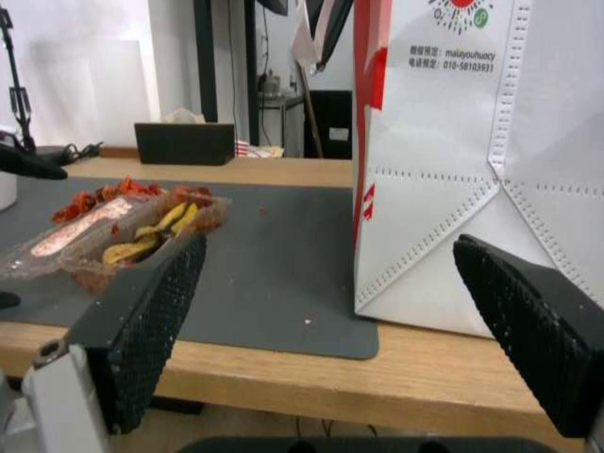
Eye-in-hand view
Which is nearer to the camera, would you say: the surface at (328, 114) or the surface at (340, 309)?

That's the surface at (340, 309).

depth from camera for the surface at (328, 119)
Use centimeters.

288.0 centimeters from the camera.

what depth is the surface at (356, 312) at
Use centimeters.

Around 26.7 centimeters.

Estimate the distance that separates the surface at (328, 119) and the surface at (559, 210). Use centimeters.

They're about 278.1 centimeters apart.

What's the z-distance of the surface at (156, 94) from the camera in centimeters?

Its depth is about 85.4 centimeters.

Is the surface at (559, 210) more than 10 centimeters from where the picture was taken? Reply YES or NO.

YES.

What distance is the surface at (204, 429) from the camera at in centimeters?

It's roughly 111.2 centimeters from the lens.

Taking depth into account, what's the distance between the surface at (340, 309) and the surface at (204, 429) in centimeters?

Straight line: 104.1 centimeters.

